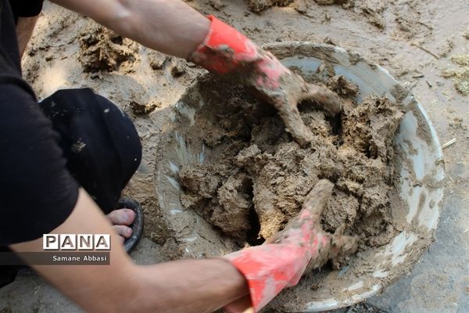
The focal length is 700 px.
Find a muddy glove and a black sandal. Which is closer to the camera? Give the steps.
Muddy glove: at (262, 75), depth ≈ 127.8 cm
Black sandal: at (134, 224), depth ≈ 150.4 cm
Comparison: 127.8 < 150.4
Closer to the camera: muddy glove
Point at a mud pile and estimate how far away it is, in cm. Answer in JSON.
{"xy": [290, 170], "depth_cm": 128.0}
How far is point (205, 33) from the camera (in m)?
1.245
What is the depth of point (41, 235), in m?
0.972
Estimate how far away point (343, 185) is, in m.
1.280
